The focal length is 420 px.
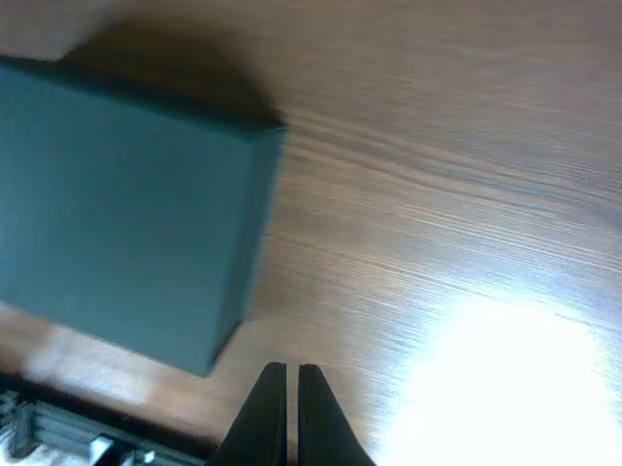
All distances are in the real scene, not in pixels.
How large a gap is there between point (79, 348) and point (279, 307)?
22.9cm

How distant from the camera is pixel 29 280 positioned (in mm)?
301

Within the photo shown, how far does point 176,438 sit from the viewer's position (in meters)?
0.444

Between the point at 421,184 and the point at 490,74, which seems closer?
the point at 490,74

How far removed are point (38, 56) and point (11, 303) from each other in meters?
0.202

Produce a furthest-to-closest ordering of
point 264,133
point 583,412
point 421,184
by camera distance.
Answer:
point 583,412, point 421,184, point 264,133

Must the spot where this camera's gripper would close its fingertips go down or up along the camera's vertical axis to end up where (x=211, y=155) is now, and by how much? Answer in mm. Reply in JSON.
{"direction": "up", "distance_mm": 81}

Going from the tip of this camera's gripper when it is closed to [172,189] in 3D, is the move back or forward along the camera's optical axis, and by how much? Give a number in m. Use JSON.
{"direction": "forward", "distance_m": 0.164}

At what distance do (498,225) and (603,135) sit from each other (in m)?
0.087

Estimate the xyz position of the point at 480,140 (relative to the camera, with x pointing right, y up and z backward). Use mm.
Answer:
(118, 65, -298)

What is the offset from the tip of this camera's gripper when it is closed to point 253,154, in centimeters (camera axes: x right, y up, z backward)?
(-3.0, 8.1, -15.3)

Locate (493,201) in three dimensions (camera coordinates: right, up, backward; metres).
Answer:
(0.131, 0.023, -0.310)

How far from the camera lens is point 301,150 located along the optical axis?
1.055ft

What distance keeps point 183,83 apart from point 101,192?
110mm

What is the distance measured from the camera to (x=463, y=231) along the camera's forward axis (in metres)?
0.320

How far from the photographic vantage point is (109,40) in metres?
0.319

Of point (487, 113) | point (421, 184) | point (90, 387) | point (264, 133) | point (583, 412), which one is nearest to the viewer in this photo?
point (264, 133)

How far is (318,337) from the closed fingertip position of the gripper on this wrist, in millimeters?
284

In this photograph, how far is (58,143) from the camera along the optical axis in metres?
0.262

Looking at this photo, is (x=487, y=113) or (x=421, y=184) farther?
(x=421, y=184)

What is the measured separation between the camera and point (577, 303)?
324 mm

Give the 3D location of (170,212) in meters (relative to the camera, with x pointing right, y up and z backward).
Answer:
(-0.090, 0.013, -0.264)

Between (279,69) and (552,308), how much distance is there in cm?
27.4

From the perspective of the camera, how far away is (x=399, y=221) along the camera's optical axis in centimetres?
32.7

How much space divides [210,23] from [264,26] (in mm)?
42

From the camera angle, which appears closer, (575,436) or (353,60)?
(353,60)

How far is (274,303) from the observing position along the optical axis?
1.210ft
